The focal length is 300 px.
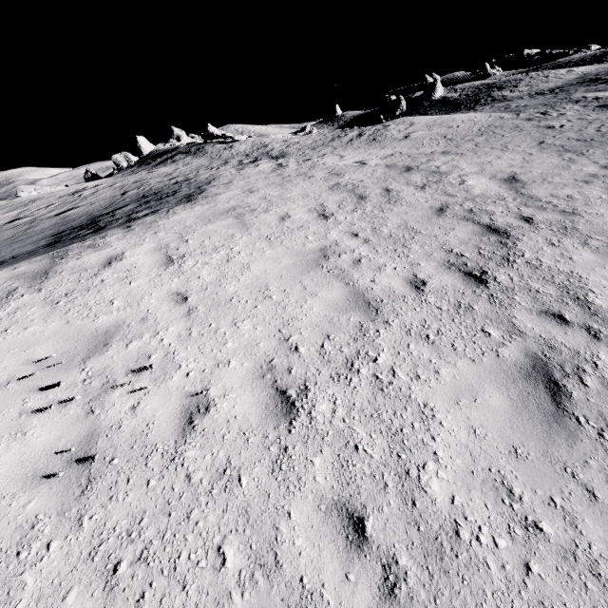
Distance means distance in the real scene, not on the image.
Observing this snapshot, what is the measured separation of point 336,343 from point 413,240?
12.4 feet

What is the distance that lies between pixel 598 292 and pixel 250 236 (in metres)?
6.56

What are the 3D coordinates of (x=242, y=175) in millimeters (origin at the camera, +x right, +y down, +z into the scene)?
(-3047, -6401, 15117)

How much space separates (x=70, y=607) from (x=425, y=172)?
44.8 feet

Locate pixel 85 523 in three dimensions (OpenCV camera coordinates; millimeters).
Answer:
(-1957, 1974, 2729)

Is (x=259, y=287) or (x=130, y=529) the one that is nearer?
(x=130, y=529)

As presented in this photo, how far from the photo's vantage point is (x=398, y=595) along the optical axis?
228cm

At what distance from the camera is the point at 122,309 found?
198 inches

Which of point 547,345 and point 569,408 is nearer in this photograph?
point 569,408

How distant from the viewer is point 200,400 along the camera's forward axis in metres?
3.69

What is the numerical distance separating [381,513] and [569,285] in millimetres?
4872

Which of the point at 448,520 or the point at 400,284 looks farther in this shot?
the point at 400,284

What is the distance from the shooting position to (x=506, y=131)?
16.9 m

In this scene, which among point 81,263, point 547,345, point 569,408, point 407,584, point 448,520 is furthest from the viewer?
point 81,263

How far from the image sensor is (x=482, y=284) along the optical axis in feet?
17.3

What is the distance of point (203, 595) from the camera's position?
232cm

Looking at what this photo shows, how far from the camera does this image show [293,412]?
137 inches

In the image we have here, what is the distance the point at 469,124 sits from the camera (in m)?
20.8

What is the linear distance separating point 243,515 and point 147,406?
5.81ft

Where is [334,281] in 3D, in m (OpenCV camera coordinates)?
(0.56, -0.41, 5.52)

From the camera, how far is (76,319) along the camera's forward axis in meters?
4.79

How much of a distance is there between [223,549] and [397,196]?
31.0ft

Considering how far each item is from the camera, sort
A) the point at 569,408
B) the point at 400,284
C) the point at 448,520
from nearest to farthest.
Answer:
the point at 448,520
the point at 569,408
the point at 400,284
